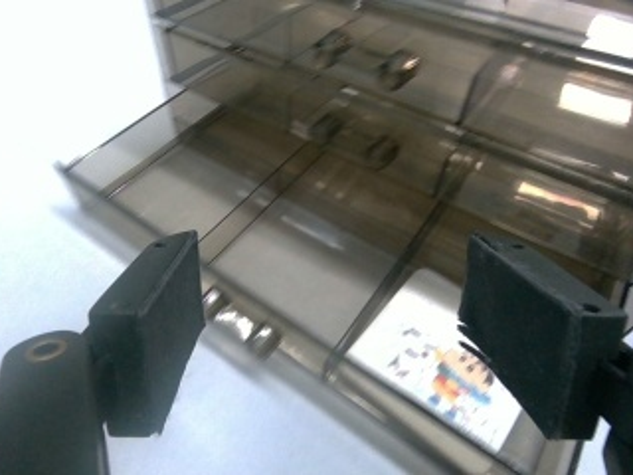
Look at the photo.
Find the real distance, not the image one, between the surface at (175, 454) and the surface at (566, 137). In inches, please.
6.4 inches or so.
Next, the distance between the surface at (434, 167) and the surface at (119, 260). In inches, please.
That's roughly 5.7 inches.
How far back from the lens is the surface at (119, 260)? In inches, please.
7.7 inches, roughly.
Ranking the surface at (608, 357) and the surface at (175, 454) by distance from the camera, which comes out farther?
The surface at (175, 454) is farther.
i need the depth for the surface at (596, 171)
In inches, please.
Close to 5.2 inches.
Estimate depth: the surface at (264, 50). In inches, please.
Roughly 6.8 inches.
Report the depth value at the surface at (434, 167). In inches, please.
About 6.4 inches from the camera.
